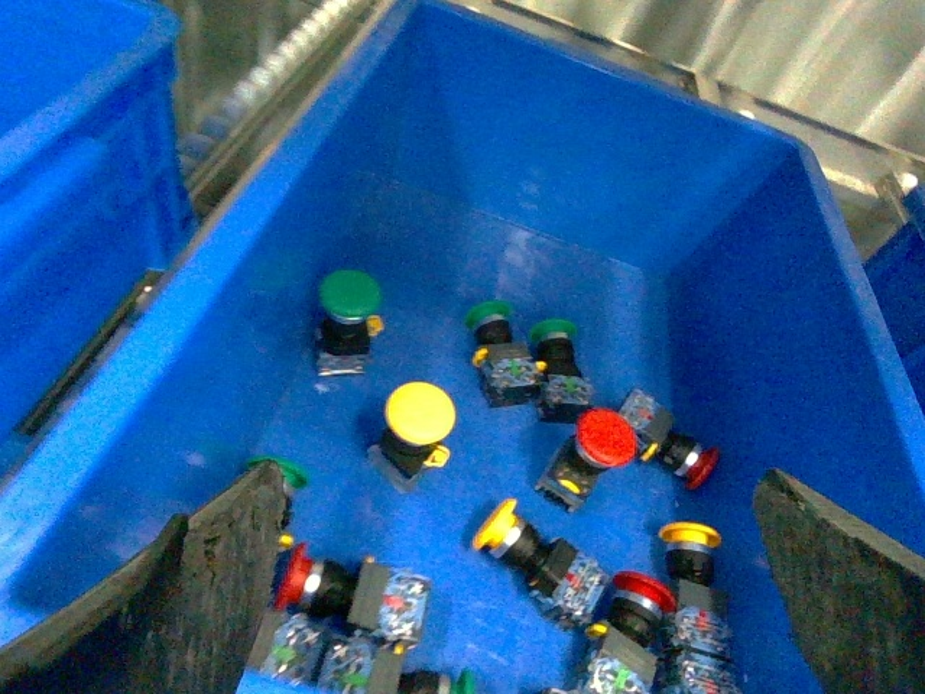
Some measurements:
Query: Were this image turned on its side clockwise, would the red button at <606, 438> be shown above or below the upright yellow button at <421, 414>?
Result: below
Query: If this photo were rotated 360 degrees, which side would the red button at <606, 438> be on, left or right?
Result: right
